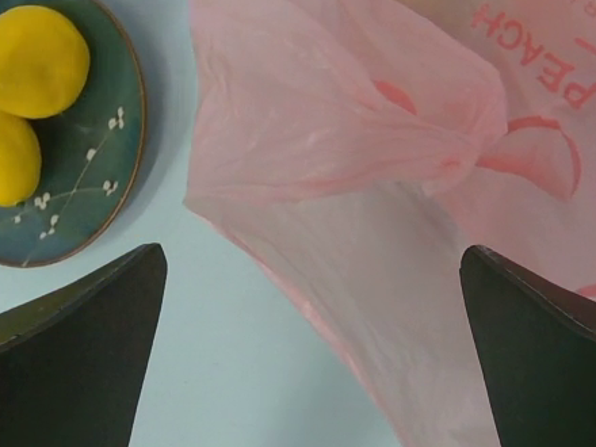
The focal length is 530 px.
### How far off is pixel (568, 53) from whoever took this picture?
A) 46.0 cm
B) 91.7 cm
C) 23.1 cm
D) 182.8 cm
C)

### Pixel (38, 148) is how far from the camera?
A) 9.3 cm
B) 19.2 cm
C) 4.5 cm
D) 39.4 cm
D)

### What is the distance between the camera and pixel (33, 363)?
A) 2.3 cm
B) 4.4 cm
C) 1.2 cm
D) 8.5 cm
D)

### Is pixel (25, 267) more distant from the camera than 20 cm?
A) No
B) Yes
B)

